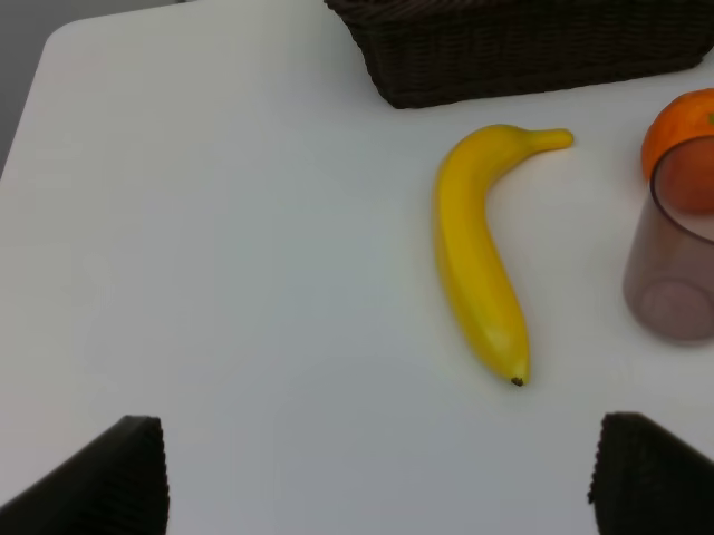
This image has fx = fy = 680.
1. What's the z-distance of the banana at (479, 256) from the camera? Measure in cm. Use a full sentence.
The distance between the lens and the banana at (479, 256) is 39.8 cm.
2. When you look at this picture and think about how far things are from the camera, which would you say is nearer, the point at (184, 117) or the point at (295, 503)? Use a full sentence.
Of the point at (184, 117) and the point at (295, 503), the lower depth value goes to the point at (295, 503).
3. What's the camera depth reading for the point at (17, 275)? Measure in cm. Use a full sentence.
The camera is separated from the point at (17, 275) by 47.1 cm.
